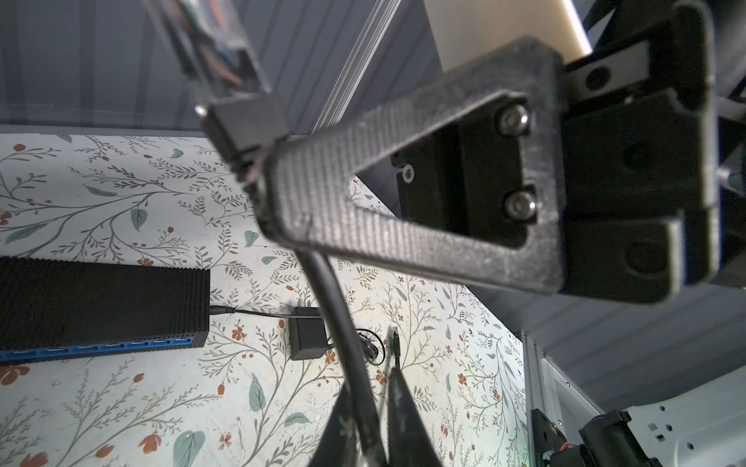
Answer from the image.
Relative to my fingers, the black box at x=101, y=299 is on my left.
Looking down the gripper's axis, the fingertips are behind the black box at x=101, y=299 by 4.1 inches.
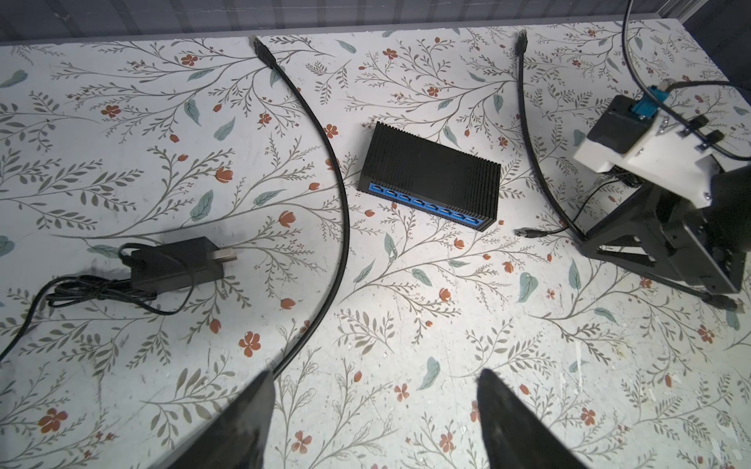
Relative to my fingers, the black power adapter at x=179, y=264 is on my left.
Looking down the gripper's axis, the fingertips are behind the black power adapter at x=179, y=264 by 4.1 inches.
